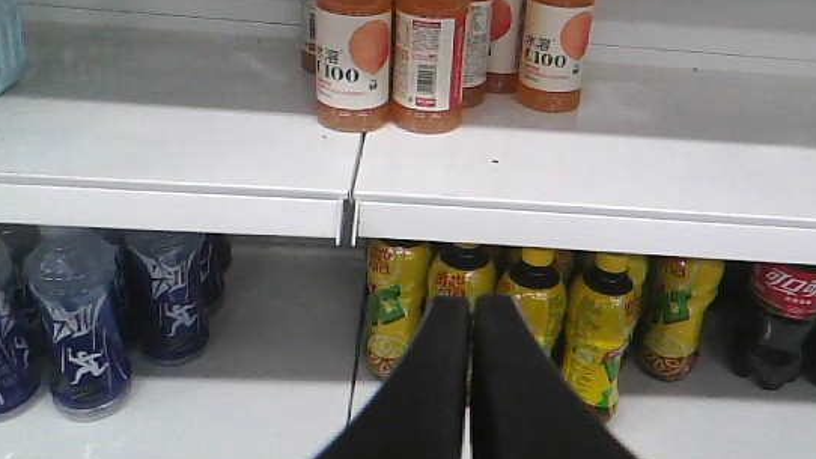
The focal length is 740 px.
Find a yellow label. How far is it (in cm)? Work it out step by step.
Location: (599, 319)
Endpoints: (566, 338), (623, 350)
Apparent span = sqrt((623 - 566)^2 + (350 - 338)^2) = 58 px
Real span ≈ 5.4 cm
Distance from the camera = focal length * real span / apparent span = 740 * 5.4 / 58 = 68.9 cm
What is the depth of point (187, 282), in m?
0.763
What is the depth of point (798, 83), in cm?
85.7
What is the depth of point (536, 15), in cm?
69.0
